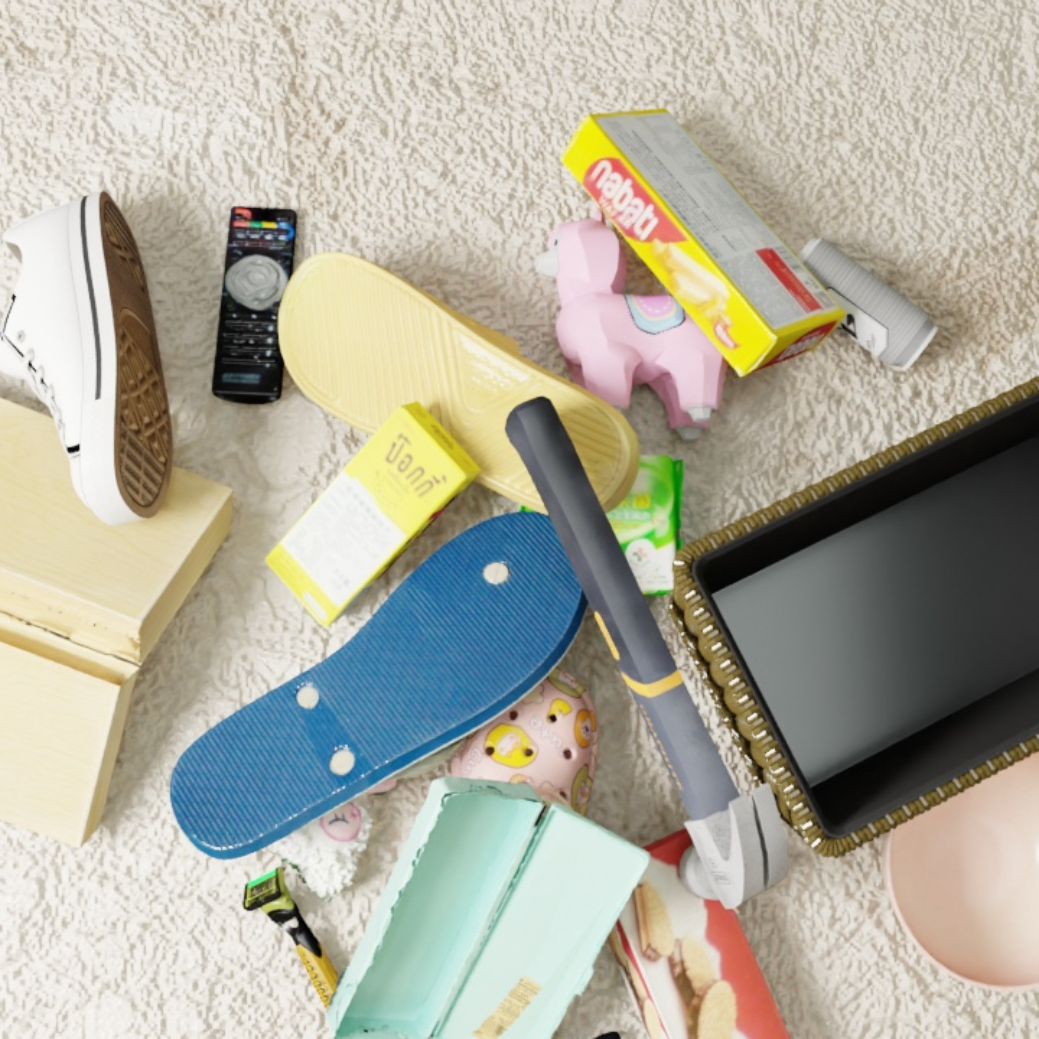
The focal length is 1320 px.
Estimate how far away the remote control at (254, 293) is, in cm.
89.5
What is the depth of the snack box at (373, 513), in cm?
83.2
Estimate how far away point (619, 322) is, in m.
0.858
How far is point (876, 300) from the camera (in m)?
0.896
